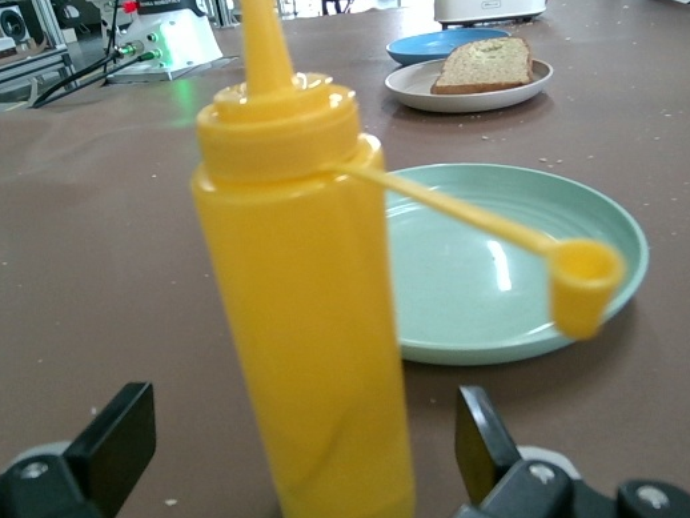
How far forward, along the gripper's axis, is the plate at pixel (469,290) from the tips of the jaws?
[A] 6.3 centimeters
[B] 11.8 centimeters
[B]
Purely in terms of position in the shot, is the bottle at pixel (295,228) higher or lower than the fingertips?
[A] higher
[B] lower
[A]
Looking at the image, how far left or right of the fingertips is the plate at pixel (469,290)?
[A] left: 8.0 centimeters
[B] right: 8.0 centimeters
[B]
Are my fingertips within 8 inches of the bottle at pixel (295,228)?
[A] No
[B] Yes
[B]
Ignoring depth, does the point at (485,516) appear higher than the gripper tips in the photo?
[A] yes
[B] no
[B]
